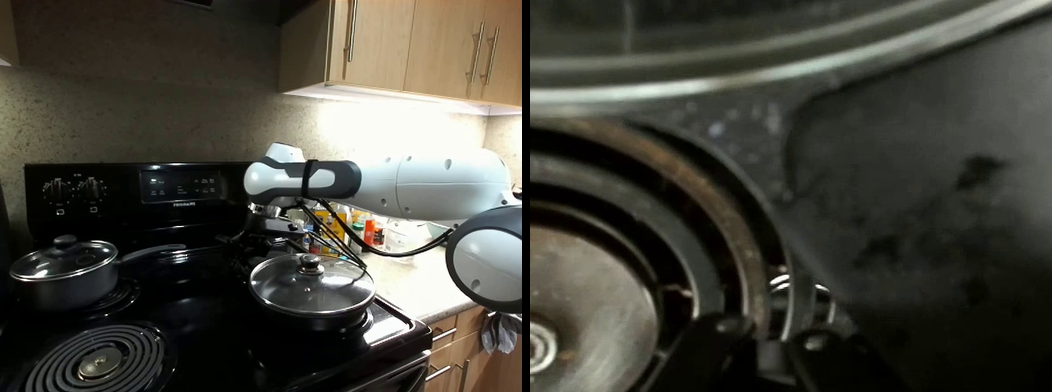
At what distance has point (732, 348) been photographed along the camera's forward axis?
0.12m

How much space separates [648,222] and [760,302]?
0.03 meters

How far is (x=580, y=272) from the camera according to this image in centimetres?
14.7

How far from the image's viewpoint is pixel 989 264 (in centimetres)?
11.5

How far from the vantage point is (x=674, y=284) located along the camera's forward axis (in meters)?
0.16

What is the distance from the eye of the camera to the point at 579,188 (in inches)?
5.58

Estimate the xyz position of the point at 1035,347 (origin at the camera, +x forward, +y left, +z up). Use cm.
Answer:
(12.4, -4.8, -3.0)

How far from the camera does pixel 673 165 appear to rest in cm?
14.0

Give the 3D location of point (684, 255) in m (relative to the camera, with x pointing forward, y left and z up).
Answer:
(0.151, 0.024, -0.014)

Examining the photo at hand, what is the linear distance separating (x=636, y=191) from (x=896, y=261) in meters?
0.06

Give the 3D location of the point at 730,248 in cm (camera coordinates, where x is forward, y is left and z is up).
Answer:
(15.4, 1.4, -1.2)

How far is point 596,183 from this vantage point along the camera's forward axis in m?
0.14

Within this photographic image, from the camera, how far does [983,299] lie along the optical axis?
11.7 cm

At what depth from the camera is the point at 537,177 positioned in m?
0.14
